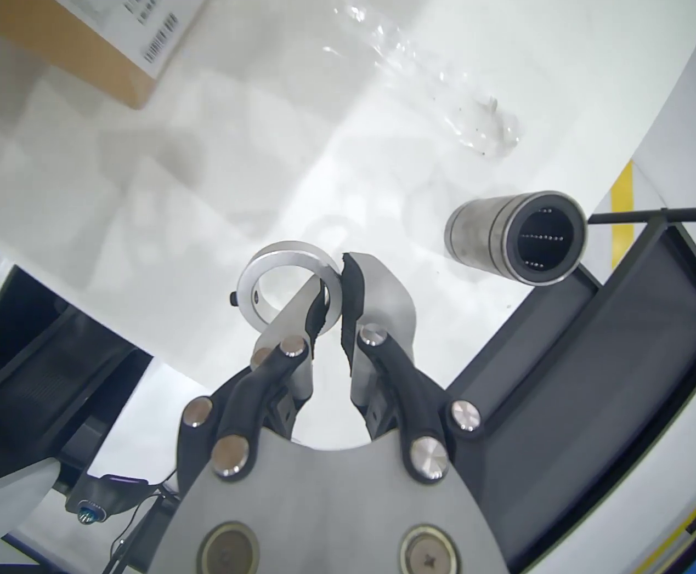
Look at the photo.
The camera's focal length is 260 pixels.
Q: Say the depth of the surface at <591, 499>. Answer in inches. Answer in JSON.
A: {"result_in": 21.3}
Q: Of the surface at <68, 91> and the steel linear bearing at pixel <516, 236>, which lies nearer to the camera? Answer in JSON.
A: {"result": "steel linear bearing at pixel <516, 236>"}
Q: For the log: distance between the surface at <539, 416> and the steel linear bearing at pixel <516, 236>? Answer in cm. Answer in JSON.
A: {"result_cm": 52.5}
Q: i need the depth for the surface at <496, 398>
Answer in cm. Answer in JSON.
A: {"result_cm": 88.3}
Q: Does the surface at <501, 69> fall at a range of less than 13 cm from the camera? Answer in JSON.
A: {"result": false}
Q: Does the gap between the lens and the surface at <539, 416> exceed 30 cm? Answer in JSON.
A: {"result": true}
